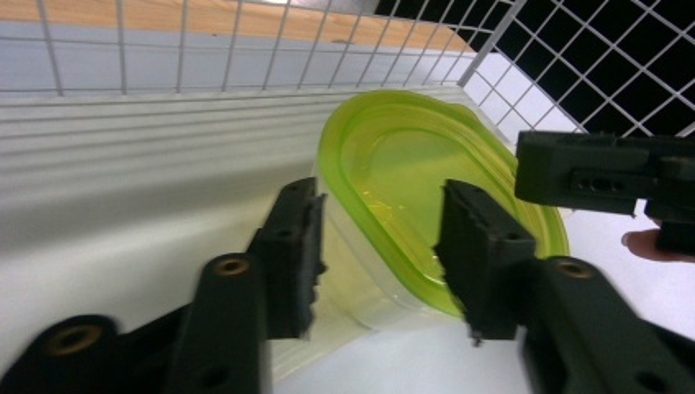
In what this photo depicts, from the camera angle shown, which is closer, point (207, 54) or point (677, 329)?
point (207, 54)

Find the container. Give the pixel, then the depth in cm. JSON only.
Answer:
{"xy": [402, 164], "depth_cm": 14.1}

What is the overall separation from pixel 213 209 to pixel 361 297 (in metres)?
0.076

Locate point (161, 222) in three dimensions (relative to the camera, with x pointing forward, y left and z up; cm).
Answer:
(14.3, 7.5, -1.1)

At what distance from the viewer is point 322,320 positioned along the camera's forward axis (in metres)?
0.147

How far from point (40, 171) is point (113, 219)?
3.3 centimetres

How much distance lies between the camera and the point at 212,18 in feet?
0.883

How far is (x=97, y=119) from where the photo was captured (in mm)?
159

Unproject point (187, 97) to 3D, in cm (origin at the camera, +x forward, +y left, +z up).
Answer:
(18.9, 8.4, 5.3)

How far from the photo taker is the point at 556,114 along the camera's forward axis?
42.1 cm

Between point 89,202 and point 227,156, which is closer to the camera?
point 89,202

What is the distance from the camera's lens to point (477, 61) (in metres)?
0.320

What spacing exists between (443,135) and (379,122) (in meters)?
0.034

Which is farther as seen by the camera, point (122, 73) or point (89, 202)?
point (122, 73)

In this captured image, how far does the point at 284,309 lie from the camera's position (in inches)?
2.72

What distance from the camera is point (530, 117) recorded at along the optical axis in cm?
38.8

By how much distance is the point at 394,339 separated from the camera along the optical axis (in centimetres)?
16.9

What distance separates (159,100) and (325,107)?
9.7 cm
